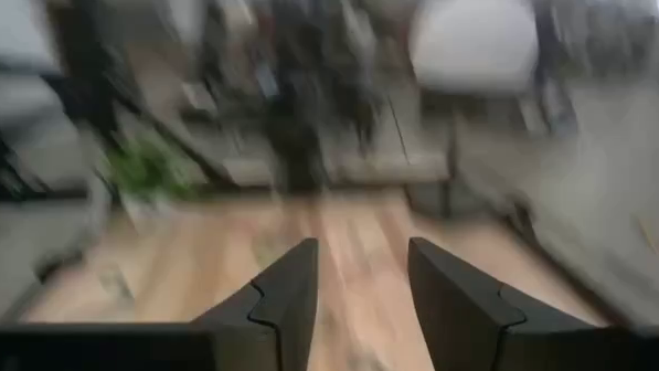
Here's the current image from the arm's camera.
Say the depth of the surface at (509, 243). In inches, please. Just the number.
23.1
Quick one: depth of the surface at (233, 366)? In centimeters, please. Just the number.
3.9
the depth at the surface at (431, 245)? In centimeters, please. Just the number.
9.9
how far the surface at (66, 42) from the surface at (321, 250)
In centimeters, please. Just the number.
53.9
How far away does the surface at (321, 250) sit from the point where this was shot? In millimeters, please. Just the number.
565
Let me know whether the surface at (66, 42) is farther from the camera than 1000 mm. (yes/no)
No
